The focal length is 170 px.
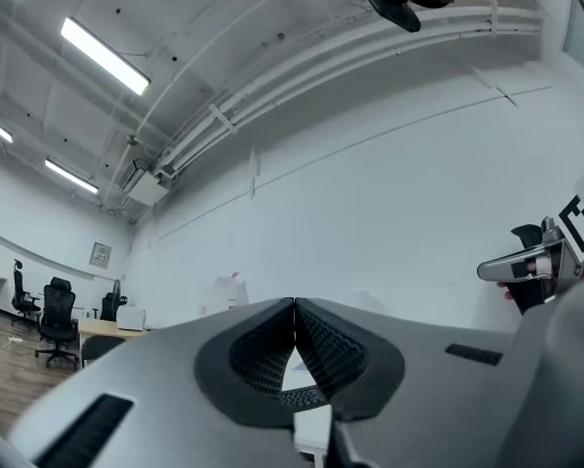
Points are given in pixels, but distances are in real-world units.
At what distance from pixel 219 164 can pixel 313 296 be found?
2.180 metres

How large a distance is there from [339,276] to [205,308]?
2.943 ft

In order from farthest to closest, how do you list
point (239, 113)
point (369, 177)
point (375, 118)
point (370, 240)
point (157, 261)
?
1. point (157, 261)
2. point (239, 113)
3. point (375, 118)
4. point (369, 177)
5. point (370, 240)

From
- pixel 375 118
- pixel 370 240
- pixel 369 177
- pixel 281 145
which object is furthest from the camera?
pixel 281 145

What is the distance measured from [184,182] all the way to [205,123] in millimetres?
1585

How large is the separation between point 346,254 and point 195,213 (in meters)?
1.999

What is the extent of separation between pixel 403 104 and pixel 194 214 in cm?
266.9

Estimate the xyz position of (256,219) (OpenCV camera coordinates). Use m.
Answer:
(-0.309, -0.127, 1.482)

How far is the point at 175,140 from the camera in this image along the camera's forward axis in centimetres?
204.1

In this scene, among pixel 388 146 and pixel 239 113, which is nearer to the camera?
pixel 388 146

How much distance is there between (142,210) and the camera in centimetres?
348.6

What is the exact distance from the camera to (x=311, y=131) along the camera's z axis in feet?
5.026

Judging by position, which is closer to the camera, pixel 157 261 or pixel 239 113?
pixel 239 113

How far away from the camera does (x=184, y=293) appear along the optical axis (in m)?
1.744

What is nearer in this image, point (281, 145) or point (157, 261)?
point (281, 145)

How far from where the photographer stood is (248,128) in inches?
84.96

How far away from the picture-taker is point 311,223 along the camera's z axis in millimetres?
1190

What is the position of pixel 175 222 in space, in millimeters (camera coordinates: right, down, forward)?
(-1796, -140, 2393)

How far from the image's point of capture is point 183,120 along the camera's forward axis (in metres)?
2.149

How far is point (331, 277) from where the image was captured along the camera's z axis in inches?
39.90

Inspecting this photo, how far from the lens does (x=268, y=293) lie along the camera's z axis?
1.205 metres

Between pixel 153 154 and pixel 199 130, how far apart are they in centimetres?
143.4

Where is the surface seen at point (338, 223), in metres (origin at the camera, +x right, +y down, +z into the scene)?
(0.302, -0.064, 1.087)
